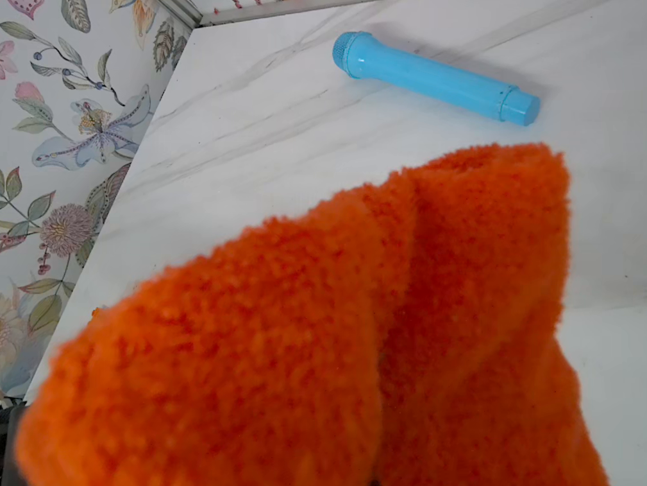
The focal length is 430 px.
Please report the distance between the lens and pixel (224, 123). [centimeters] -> 63.3 centimeters
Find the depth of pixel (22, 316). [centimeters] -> 75.3 centimeters
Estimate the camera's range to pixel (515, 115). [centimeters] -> 36.5 centimeters
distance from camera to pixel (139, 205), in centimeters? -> 69.8 centimeters
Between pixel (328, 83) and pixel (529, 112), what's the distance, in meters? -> 0.253 meters
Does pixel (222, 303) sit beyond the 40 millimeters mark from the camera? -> yes
